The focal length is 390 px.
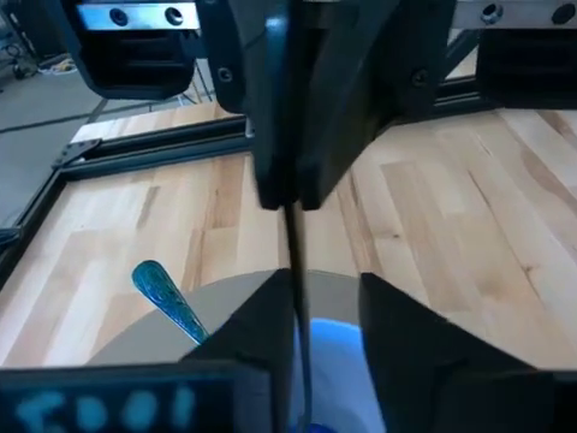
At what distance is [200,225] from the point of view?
0.456 m

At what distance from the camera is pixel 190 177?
0.530m

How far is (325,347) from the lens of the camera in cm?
25.7

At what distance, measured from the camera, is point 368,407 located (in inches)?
10.04

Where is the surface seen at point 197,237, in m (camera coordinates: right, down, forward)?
(-0.102, 0.024, 0.441)

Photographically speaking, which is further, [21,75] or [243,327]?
[21,75]

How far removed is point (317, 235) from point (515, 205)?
0.671ft

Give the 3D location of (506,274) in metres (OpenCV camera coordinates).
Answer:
(0.191, 0.051, 0.335)

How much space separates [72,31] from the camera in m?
0.132

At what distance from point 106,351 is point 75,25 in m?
0.302

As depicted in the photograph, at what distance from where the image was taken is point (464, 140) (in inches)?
19.05

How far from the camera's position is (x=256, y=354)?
62mm

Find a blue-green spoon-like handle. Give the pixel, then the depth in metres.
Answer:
(168,298), 0.240 metres

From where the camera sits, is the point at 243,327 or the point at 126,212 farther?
the point at 126,212

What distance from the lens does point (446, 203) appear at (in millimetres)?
410

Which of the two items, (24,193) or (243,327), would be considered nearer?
(243,327)

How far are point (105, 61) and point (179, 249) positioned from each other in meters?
0.303

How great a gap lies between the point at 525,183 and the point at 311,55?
1.357 feet
